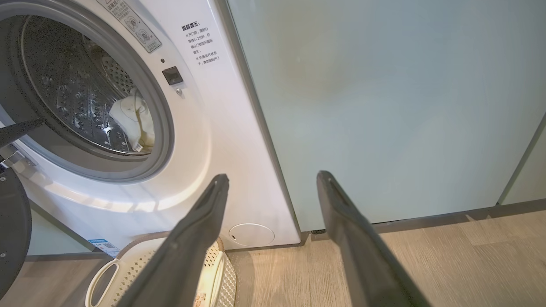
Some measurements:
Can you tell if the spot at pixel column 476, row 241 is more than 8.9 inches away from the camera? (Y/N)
Y
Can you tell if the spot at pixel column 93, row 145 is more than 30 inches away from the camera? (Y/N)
N
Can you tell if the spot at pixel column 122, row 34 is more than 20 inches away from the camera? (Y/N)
N
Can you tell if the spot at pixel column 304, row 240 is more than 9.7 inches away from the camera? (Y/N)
Y
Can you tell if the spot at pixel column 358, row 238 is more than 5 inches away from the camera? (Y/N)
N
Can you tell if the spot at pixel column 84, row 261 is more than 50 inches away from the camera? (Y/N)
N
